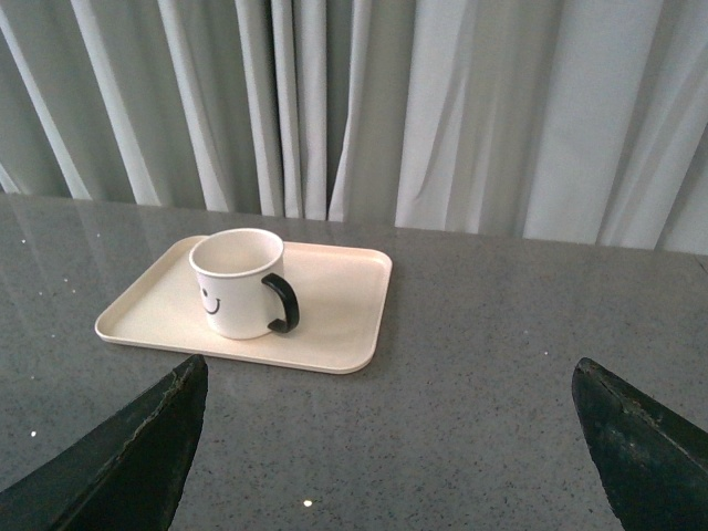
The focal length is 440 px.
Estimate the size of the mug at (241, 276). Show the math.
Physical size ≈ 12.2 cm
Edges: (231, 230), (256, 337)
Size in the image = √((256 - 231)² + (337 - 230)²) = 110 px
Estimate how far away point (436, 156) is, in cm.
59.5
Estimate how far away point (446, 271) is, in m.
0.582
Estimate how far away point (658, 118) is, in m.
0.510
